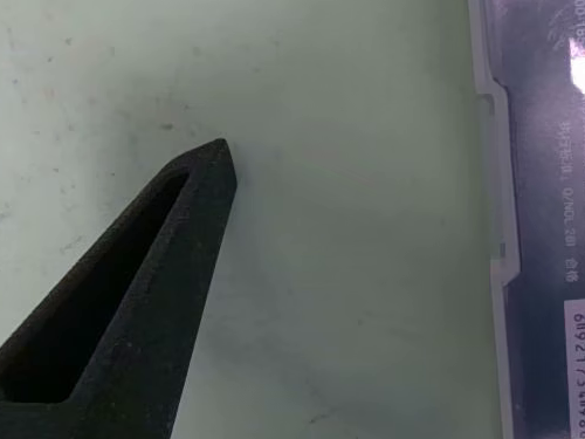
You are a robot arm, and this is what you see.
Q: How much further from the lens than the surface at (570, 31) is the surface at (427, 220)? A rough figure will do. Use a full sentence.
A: Along the optical axis, the surface at (427, 220) is offset behind the surface at (570, 31) by 23 mm.
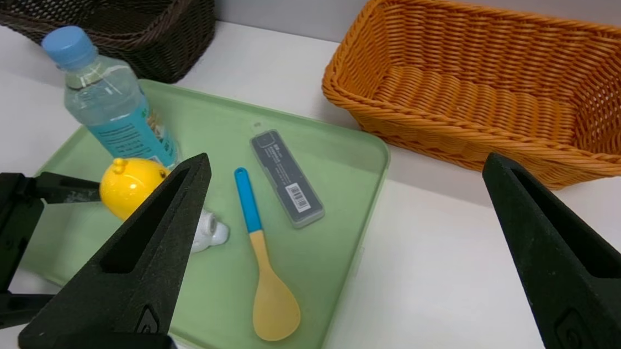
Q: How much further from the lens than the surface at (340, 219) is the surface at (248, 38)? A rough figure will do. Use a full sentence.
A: Along the optical axis, the surface at (248, 38) is offset behind the surface at (340, 219) by 194 mm.
